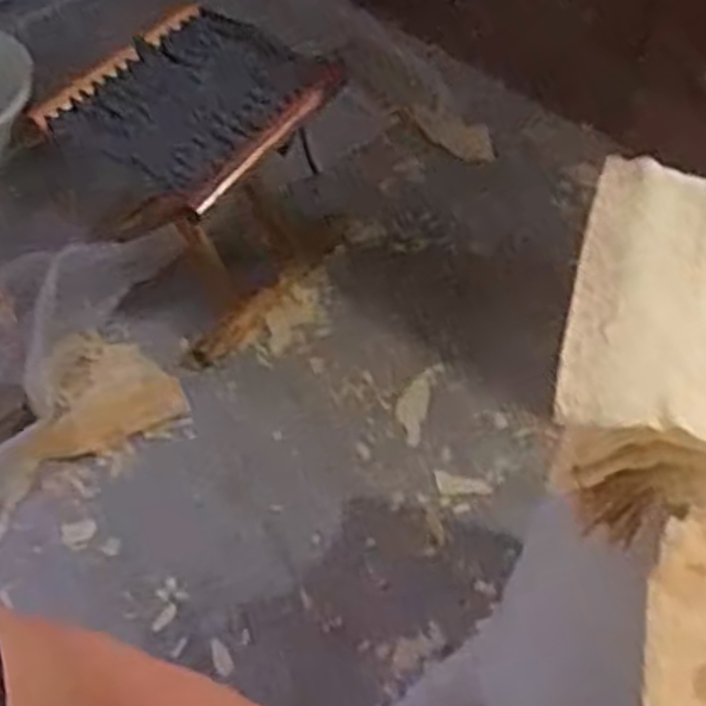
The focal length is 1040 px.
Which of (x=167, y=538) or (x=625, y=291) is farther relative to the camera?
(x=167, y=538)

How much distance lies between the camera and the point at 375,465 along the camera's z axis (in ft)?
4.241

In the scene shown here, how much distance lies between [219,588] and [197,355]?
322mm

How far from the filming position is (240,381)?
1354mm

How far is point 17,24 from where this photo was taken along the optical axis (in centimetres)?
198.5

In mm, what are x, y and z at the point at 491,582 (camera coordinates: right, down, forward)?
(152, 252, 1181)

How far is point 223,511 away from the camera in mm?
1229

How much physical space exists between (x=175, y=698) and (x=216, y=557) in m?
0.761

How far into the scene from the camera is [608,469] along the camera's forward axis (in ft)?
2.484

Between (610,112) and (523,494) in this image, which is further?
(610,112)

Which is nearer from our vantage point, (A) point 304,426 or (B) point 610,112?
(A) point 304,426

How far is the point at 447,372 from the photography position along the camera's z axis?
1.411 m

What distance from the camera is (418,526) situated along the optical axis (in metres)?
1.242

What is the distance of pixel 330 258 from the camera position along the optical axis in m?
1.479

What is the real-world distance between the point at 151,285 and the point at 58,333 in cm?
13.7

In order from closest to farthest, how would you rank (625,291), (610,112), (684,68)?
1. (625,291)
2. (684,68)
3. (610,112)

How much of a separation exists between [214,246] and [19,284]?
25.8cm

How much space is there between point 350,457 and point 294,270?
11.39 inches

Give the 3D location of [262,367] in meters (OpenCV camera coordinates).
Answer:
(-0.120, 0.018, 1.373)

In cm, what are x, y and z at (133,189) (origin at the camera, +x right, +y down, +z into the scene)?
(-29.4, -21.9, 137.0)

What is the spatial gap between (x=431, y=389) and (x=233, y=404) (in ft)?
0.854

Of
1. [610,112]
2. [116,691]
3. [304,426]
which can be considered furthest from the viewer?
[610,112]

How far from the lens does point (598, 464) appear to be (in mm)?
758
